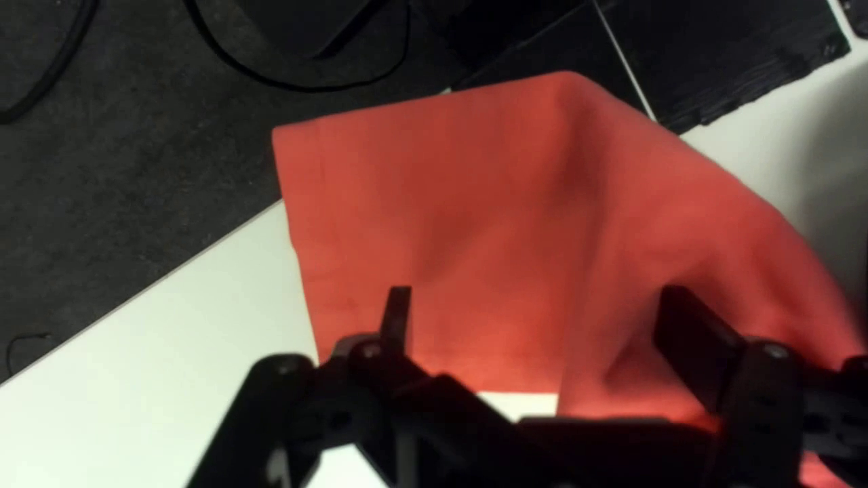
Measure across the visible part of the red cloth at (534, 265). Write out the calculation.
Real size ≈ 16.2 cm
Opposite edges: (308, 308), (783, 219)
Apparent size = √((783 - 308)² + (308 - 219)²) = 483 px
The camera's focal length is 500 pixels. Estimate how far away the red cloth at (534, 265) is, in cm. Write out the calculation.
Distance = focal length × real size / apparent size = 500 × 16.2 / 483 = 16.8 cm
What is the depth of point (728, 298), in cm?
14.3
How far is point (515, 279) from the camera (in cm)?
17.2
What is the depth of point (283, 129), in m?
0.182
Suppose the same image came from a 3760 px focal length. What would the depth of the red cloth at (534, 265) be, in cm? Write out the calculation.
Distance = focal length × real size / apparent size = 3760 × 16.2 / 483 = 126.1 cm
